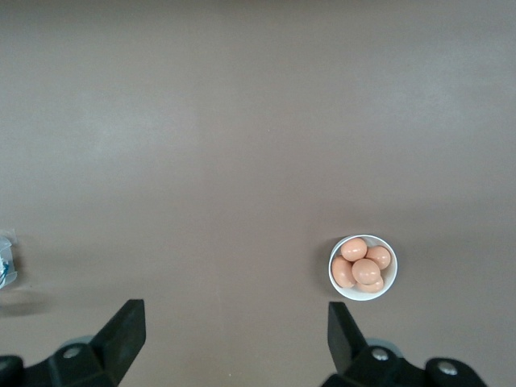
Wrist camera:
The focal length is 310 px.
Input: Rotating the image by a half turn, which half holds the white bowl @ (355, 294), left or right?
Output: left
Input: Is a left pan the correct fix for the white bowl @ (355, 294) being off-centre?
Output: no
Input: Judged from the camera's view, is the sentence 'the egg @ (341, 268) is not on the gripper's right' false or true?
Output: false
